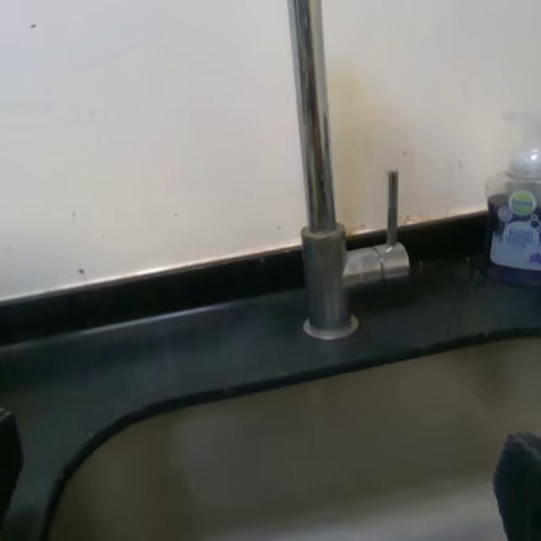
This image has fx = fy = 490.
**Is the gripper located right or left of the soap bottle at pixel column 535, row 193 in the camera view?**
left

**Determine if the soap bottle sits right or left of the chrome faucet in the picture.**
right

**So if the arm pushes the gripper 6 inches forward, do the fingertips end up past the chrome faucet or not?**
nope

